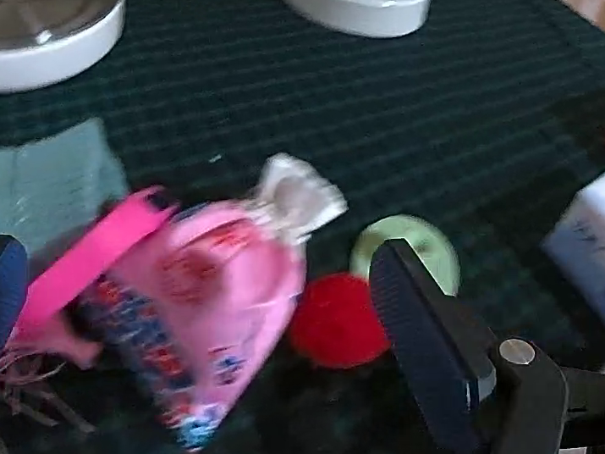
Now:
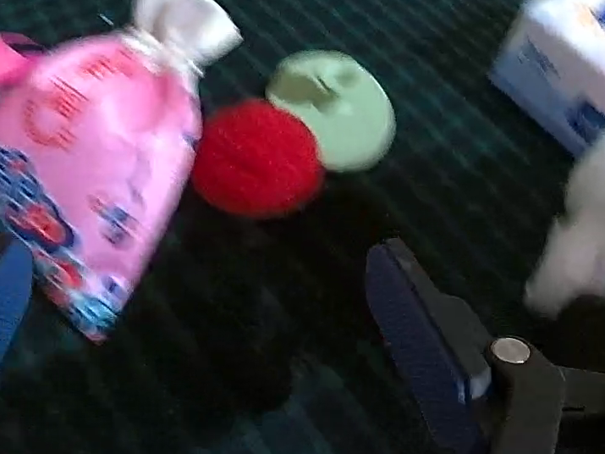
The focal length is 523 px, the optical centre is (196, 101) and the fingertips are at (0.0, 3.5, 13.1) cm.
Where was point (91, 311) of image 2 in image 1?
[192, 432]
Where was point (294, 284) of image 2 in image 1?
[361, 425]
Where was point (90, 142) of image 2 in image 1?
[216, 303]
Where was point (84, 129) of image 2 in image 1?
[211, 291]
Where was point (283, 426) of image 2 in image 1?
out of view
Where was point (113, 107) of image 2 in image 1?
[238, 276]
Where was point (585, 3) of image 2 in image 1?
out of view
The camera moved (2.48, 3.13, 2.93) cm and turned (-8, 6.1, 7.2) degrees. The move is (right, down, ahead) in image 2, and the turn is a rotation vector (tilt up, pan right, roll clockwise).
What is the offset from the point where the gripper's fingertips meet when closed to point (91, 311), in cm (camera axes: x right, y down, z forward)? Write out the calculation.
In image 1: (192, 432)
Lens distortion: too large to triangulate
Depth ≈ 13.7 cm
Right of the camera ≈ -3.0 cm
Down from the camera ≈ 5.9 cm
From the fingertips = (right, down, depth) − fingertips = (-3.0, 5.9, 13.7) − (0.0, 3.5, 13.1) = (-3.0, 2.4, 0.6) cm
Between the fingers? no
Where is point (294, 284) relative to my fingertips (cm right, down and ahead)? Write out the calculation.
In image 1: (361, 425)
Lens distortion: too large to triangulate
Depth ≈ 15.7 cm
Right of the camera ≈ 3.1 cm
Down from the camera ≈ 5.8 cm
From the fingertips = (right, down, depth) − fingertips = (3.1, 5.8, 15.7) − (0.0, 3.5, 13.1) = (3.1, 2.3, 2.6) cm
Between the fingers? no
